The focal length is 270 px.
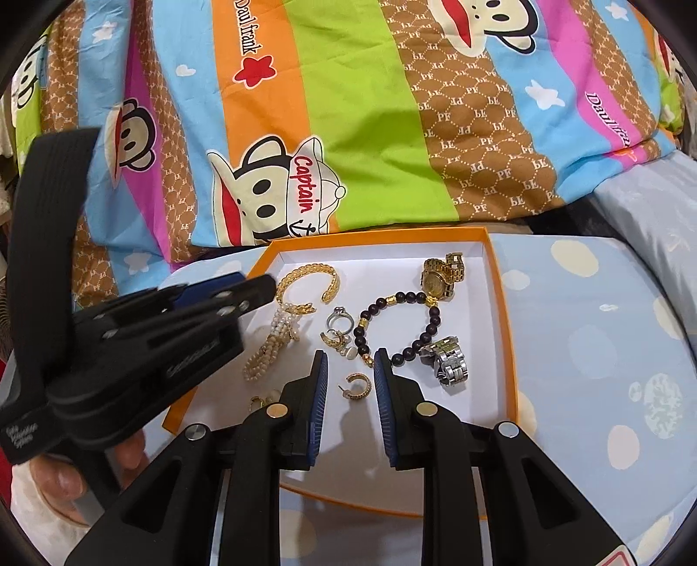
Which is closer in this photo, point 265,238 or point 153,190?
point 265,238

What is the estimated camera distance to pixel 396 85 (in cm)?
27.2

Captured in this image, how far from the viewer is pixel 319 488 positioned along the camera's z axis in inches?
4.75

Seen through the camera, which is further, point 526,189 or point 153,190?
point 153,190

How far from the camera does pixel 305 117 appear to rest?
313 mm

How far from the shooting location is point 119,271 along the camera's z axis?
0.42 meters

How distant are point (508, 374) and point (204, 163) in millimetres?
474

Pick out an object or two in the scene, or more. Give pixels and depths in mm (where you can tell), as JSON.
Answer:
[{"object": "pearl strand", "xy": [270, 344]}, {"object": "gold hoop earring", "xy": [357, 388]}, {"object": "silver ring", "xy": [341, 318]}, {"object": "striped cartoon-monkey blanket", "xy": [349, 109], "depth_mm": 294}, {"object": "light blue polka-dot cushion", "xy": [610, 348]}, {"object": "dark bead bracelet", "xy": [399, 327]}]

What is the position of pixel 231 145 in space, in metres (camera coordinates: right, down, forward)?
(-0.173, -0.217, 0.326)

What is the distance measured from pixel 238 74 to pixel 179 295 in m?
0.38

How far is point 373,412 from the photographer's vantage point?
0.15 metres

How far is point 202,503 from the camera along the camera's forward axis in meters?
0.04

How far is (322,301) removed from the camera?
227 mm

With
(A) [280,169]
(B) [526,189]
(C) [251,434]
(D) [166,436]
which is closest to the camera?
(C) [251,434]

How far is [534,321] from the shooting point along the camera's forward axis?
0.15 meters

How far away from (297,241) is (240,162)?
0.19 metres

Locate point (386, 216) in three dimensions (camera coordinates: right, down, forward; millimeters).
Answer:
(45, -94, 322)

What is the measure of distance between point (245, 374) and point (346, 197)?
26.0 cm
